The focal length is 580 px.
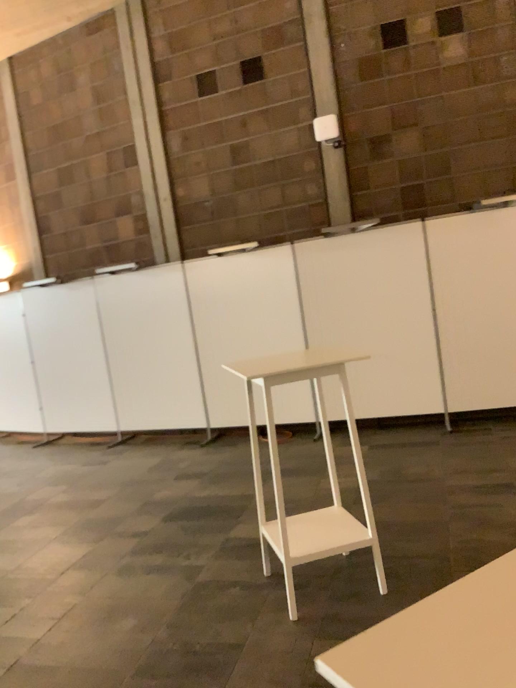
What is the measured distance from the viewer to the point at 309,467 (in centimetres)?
457

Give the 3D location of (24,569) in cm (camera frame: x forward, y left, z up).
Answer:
(360, 145, -145)

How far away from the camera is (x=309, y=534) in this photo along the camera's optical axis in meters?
2.89

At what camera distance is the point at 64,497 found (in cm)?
484

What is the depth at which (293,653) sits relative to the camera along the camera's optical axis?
2439 mm

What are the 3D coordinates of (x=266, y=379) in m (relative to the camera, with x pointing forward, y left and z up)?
(2.86, -0.05, -0.21)

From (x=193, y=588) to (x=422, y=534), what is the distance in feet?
4.35

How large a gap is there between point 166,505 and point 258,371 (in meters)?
1.92

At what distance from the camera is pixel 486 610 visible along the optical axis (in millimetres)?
616

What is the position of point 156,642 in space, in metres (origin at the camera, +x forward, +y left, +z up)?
(2.65, 0.46, -1.40)

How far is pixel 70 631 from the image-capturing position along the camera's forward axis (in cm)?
285

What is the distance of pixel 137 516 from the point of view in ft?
13.8

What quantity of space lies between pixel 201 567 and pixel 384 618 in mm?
1149

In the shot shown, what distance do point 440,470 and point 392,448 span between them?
0.60 metres

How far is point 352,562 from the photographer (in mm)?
3129

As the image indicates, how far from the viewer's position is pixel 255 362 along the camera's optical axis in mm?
2963
